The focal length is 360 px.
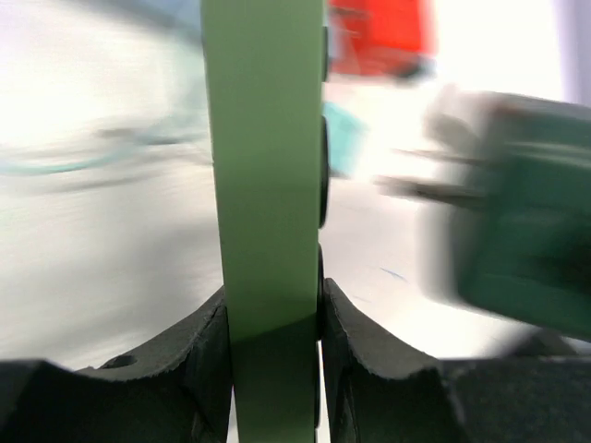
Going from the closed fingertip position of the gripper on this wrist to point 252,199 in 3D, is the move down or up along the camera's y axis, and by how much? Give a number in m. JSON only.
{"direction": "up", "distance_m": 0.031}

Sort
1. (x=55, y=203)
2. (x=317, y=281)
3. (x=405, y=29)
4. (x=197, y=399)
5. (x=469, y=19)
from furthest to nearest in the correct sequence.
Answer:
(x=469, y=19), (x=405, y=29), (x=55, y=203), (x=317, y=281), (x=197, y=399)

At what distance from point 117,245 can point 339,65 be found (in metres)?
0.203

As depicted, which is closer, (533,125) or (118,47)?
(533,125)

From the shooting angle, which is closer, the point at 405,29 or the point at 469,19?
the point at 405,29

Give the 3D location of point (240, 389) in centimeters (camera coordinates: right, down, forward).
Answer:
(-2.0, 5.5, 11.9)

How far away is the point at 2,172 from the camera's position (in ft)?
0.578

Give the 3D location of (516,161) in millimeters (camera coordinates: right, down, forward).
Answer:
(50, -14, 83)

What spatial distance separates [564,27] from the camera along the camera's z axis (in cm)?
55.2

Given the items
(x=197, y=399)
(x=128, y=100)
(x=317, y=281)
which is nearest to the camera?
(x=197, y=399)

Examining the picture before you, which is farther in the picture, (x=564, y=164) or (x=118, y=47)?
(x=118, y=47)

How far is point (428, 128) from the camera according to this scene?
36.1 centimetres

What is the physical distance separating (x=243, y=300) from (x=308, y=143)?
49 mm

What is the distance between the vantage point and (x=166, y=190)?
220 mm

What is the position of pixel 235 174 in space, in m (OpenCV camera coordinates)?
(-0.017, -0.013, 0.092)

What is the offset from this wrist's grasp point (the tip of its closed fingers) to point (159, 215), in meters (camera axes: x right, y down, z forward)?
(-0.078, -0.030, 0.069)

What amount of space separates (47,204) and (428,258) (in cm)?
31.6

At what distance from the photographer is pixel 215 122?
0.087 metres

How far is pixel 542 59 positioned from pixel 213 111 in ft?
1.954

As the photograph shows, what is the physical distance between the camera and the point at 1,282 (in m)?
0.176

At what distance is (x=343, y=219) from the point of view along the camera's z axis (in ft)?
0.980

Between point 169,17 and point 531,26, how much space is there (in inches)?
19.77

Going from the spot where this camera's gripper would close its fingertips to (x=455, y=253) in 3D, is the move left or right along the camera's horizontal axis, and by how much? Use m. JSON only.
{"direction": "right", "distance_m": 0.051}

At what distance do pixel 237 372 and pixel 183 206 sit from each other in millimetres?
136

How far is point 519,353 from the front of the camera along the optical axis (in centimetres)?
44.0

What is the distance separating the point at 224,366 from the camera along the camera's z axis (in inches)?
4.20

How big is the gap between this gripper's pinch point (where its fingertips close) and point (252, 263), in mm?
49
